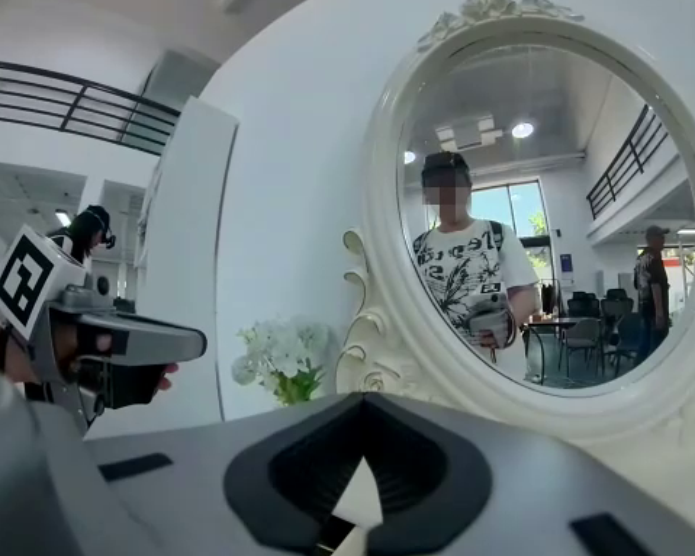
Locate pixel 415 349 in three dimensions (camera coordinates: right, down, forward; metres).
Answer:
(0.083, 0.087, 0.251)

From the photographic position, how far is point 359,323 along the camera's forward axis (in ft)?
1.03

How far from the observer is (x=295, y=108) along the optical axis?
56.7cm

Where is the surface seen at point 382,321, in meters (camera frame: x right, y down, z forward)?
(0.046, 0.059, 0.287)

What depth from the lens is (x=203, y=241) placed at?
75.1 centimetres

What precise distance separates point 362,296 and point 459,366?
160 mm

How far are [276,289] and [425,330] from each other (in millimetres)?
395

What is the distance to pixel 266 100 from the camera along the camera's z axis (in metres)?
0.70

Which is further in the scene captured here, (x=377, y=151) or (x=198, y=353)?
(x=377, y=151)

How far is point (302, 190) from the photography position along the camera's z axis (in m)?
0.50

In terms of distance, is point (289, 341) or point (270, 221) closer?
point (289, 341)

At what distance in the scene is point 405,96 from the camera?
0.29m

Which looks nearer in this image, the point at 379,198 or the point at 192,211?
the point at 379,198

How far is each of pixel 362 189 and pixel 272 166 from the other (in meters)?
0.42

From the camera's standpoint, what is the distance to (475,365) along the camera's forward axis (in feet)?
0.69

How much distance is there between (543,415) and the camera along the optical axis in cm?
15.4

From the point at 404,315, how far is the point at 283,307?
1.087 feet

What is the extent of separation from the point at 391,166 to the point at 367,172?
3.7 cm

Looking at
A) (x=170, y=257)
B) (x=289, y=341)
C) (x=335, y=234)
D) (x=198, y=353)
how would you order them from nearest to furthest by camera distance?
(x=198, y=353)
(x=289, y=341)
(x=335, y=234)
(x=170, y=257)

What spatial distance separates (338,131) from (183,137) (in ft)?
2.29

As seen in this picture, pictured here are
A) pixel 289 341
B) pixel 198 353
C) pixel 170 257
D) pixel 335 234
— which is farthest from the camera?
pixel 170 257

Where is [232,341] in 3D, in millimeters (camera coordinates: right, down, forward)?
(-382, 209, 671)

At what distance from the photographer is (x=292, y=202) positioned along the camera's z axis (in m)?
0.52
